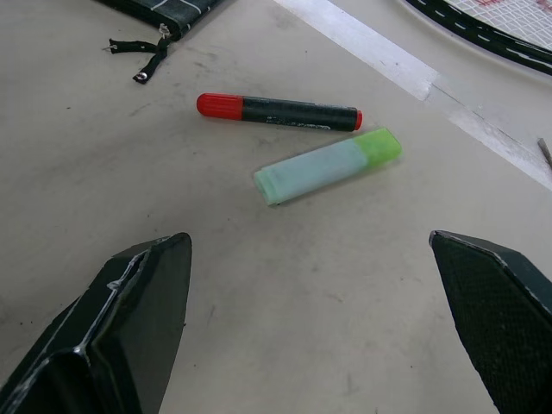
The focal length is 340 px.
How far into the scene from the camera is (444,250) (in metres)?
0.092

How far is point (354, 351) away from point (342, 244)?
5.4 cm

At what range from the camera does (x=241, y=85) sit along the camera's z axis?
0.228 meters

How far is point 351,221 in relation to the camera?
19.1 cm

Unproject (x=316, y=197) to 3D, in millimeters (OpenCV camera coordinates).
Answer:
(26, -5, 195)

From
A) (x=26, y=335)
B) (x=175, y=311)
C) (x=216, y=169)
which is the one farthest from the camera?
(x=216, y=169)

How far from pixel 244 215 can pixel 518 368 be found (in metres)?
0.136

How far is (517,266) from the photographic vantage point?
0.068 metres

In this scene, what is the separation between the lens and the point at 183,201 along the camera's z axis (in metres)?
0.179

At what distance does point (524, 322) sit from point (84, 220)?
169mm

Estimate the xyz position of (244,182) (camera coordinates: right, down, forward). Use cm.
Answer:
(-1.5, -1.4, 19.2)

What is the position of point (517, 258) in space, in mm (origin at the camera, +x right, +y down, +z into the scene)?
(51, 11, 70)

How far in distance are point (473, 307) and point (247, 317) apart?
10.0 centimetres

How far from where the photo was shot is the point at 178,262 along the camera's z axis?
88mm

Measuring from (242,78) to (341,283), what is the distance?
5.88 inches

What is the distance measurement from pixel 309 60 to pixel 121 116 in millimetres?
140

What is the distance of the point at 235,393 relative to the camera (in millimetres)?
138

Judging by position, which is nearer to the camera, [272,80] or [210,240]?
[210,240]

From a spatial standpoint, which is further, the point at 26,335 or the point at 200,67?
the point at 200,67

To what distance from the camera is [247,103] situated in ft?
0.681

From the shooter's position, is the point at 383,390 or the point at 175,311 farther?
the point at 383,390

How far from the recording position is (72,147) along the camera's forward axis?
0.594ft

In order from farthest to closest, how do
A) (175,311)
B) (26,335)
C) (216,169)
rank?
(216,169) → (26,335) → (175,311)
